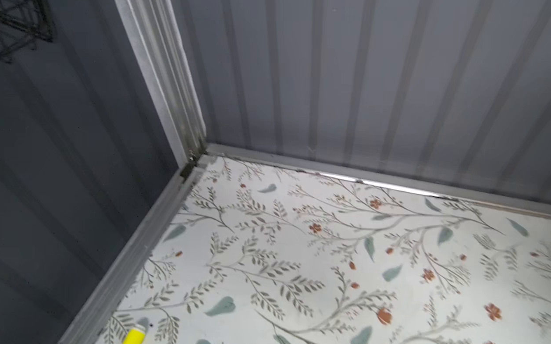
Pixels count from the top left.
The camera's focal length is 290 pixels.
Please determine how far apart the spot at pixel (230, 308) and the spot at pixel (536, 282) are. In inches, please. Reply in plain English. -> Measured in 3D, the distance from the spot at pixel (230, 308) to the spot at pixel (536, 282) is 13.5 in.
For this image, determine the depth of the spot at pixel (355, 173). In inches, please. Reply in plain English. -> The range from the camera to the spot at pixel (355, 173) is 17.5 in.
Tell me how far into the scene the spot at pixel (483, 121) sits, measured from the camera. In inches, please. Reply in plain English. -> The spot at pixel (483, 121) sits 14.2 in from the camera.
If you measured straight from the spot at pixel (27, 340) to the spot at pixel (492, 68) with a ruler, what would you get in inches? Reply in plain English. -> Between the spot at pixel (27, 340) and the spot at pixel (492, 68), the distance is 22.0 in.
